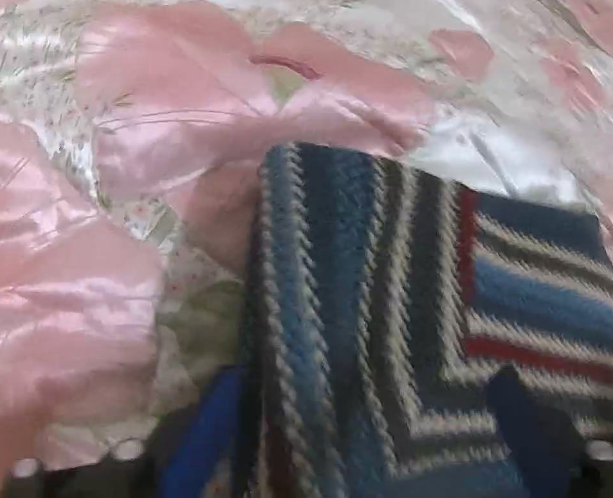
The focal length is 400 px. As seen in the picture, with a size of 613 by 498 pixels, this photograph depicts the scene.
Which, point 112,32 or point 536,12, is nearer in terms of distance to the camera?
point 112,32

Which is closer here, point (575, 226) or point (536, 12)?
point (575, 226)

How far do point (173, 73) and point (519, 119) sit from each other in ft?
0.955

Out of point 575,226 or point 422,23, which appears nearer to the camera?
point 575,226

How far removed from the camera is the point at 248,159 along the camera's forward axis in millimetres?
189

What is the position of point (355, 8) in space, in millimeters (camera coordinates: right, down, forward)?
(30, -181, 258)

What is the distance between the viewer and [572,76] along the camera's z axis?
1.343ft

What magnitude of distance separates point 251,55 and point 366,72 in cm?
7.3

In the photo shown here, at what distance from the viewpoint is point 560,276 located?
7.46 inches

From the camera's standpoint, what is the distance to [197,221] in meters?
0.176

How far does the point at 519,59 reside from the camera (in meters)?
0.354

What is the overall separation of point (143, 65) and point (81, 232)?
87 millimetres

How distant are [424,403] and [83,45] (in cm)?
23.8

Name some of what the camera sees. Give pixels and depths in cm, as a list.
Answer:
- floral bedspread (42, 313): 13.4 cm
- folded striped knit sweater (415, 339): 15.2 cm

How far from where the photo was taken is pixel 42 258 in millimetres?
139

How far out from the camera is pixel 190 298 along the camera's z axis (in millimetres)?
166

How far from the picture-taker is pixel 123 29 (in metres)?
0.176

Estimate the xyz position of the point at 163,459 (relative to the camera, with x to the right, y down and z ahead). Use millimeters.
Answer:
(-34, 46, 76)
